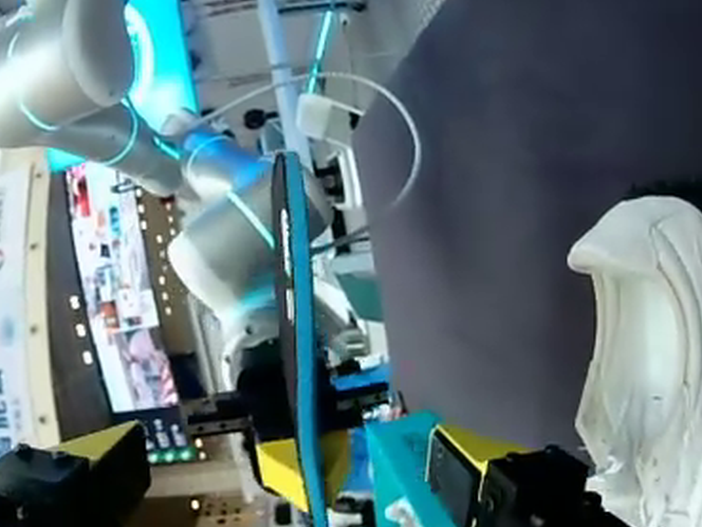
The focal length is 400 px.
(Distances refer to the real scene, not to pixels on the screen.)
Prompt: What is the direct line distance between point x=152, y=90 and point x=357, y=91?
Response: Close to 219.8 centimetres.

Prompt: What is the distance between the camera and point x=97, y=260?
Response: 602.5 centimetres, roughly.

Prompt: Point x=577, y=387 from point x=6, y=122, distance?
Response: 61.8 centimetres or so.

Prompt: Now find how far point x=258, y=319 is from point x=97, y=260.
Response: They're about 712.3 centimetres apart.

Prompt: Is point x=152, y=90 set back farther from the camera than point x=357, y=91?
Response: no

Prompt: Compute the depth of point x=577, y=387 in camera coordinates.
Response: Point x=577, y=387 sits about 33.8 centimetres away.

